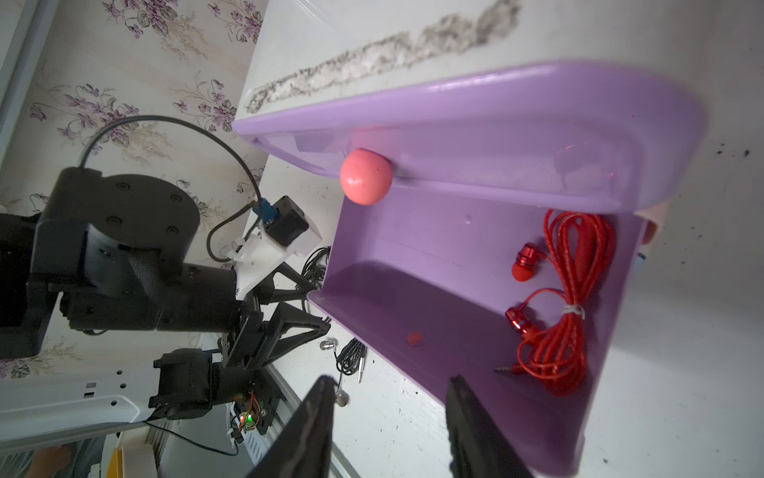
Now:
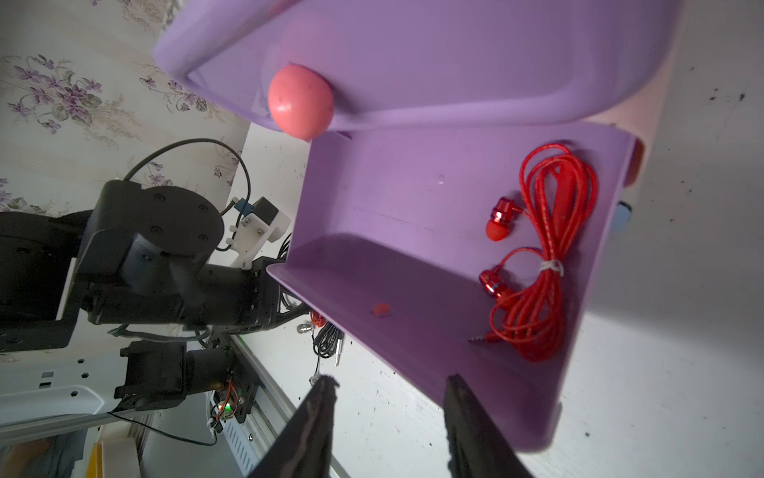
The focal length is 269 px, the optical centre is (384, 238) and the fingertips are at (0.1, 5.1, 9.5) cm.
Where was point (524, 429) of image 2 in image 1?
[550, 458]
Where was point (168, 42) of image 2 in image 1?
[251, 121]
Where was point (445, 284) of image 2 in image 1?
[472, 316]
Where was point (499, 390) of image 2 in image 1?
[528, 420]
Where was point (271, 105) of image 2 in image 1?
[343, 178]
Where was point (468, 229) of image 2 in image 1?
[494, 268]
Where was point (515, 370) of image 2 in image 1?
[541, 401]
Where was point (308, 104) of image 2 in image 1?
[374, 182]
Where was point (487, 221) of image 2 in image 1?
[513, 264]
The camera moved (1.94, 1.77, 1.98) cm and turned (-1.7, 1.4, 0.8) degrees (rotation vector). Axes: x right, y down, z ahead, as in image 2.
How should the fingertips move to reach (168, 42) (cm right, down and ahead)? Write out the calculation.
In image 1: (251, 121)
Lens distortion: small
Corrected for the turn = (251, 121) rotated by (1.7, -1.4, -0.8) degrees = (239, 112)
Shift in x = 239 - 168 = 71 px
Pixels from centre = 239 - 384 = -145 px
Depth = (focal length · move right - pixels from centre · move ahead) / shift = (269 · 1.94 - (-145) · 1.98) / 71 = (521.86 - (-287.1)) / 71 = 808.96 / 71 = 11.4 cm
Right of the camera ≈ -9.2 cm
Down from the camera ≈ -7.7 cm
Offset = (right, down, depth) - fingertips = (-9.2, -7.7, 11.4) - (0.1, 5.1, 9.5) = (-9.3, -12.8, 1.9) cm
If I closed now, would that point be between the fingertips? no
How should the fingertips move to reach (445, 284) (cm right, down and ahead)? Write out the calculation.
In image 1: (472, 316)
Lens distortion: small, but non-square pixels can throw off triangulation
Depth ≈ 17.3 cm
Right of the camera ≈ 3.9 cm
Down from the camera ≈ 2.8 cm
Offset = (right, down, depth) - fingertips = (3.9, 2.8, 17.3) - (0.1, 5.1, 9.5) = (3.8, -2.3, 7.8) cm
If I closed now, would that point be between the fingertips? no
